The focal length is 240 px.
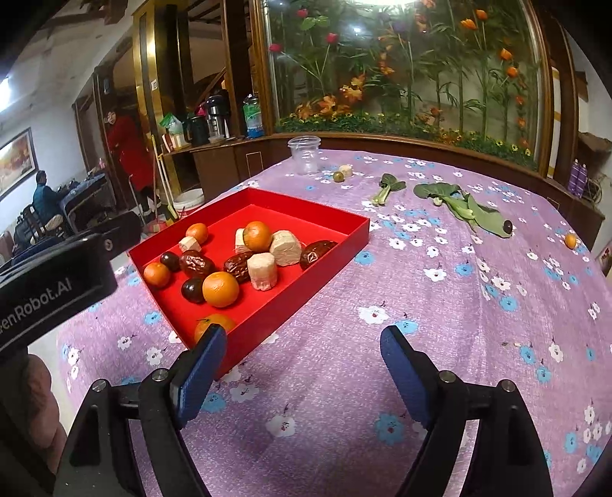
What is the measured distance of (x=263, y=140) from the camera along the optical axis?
1.376 metres

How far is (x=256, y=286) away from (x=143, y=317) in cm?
13.7

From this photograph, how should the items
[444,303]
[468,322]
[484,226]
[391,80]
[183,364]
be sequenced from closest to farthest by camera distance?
[183,364], [468,322], [444,303], [484,226], [391,80]

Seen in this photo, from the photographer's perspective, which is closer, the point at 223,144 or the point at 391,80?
the point at 391,80

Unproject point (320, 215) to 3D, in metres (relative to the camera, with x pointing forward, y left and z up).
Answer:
(0.315, -0.024, 0.066)

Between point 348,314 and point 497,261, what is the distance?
0.226 meters

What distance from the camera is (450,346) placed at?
0.161 meters

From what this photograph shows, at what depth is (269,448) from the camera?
0.115m

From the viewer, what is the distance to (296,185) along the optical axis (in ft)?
1.534

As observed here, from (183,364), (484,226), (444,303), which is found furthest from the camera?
(484,226)

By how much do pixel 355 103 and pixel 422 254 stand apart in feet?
4.119

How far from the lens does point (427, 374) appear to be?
69mm

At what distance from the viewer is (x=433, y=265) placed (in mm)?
241

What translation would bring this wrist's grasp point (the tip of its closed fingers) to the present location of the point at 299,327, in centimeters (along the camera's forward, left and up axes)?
(6.8, 0.4, -1.8)

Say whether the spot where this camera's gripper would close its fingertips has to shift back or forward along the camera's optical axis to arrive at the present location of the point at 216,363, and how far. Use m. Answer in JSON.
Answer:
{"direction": "back", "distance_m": 0.039}

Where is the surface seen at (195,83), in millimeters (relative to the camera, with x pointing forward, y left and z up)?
(1540, 998, 1692)

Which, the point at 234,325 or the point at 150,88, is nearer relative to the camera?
the point at 234,325

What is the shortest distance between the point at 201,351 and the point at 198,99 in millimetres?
2331

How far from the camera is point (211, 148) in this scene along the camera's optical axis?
1400 millimetres

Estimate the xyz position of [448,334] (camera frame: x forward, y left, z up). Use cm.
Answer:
(17.0, -12.7, -6.2)

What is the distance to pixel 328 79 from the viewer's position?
41.96 inches

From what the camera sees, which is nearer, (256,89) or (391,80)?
(391,80)

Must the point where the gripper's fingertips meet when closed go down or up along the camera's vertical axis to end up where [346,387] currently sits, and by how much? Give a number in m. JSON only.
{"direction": "down", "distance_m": 0.051}

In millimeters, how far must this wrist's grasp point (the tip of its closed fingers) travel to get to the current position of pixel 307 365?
55

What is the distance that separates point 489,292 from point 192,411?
0.917 ft

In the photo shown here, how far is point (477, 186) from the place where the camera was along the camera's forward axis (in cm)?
45.4

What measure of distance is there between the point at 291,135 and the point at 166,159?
3.985 feet
